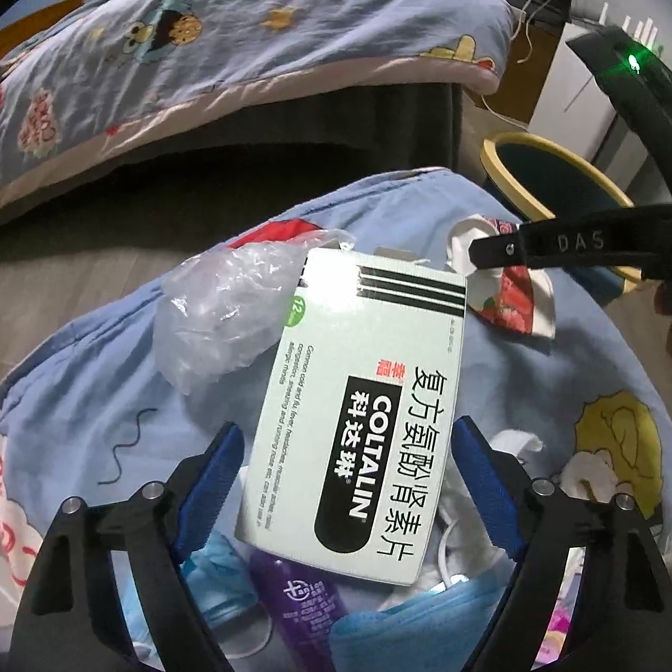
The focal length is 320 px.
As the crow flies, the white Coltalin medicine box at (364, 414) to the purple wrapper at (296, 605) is 8.8 cm.
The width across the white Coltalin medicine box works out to 6.8 cm.
